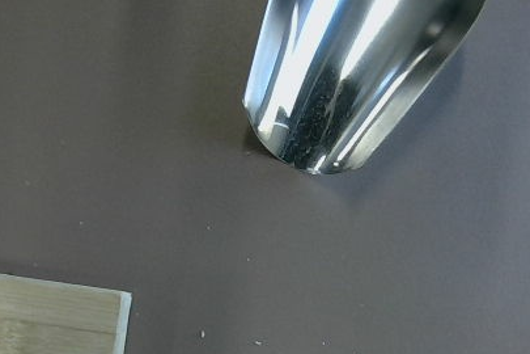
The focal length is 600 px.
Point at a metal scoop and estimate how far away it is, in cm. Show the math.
Position in the image: (373, 33)
Edge pixels: (265, 11), (445, 62)
Size in pixels = sqrt((445 - 265)^2 + (62 - 11)^2) = 187 px
Actual size: about 9.0 cm
Distance from the camera = focal length * actual size / size in pixels = 600 * 9.0 / 187 = 28.9 cm
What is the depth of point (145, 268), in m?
0.319
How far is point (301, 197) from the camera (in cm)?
31.9
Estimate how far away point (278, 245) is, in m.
0.318
